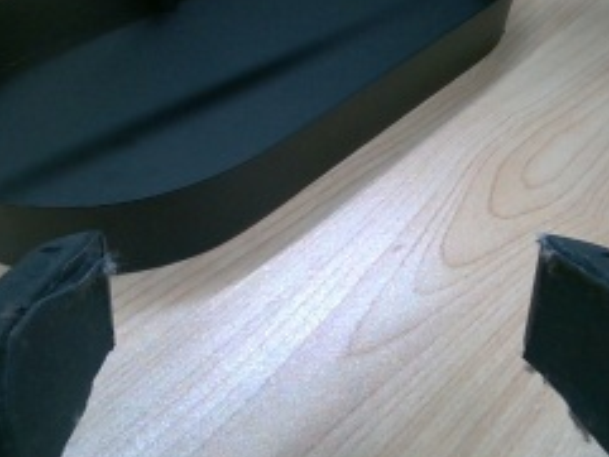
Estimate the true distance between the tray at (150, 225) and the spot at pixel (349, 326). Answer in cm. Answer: ~6.4 centimetres
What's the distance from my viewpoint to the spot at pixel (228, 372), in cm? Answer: ~14.7 centimetres
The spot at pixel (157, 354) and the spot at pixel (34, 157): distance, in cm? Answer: ~10.1 centimetres
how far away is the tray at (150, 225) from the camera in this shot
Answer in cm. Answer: ~15.6 centimetres
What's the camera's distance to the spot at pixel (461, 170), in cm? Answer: ~20.6 centimetres
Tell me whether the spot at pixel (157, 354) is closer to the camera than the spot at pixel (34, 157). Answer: yes
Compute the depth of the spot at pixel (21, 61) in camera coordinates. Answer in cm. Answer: ~23.9 centimetres
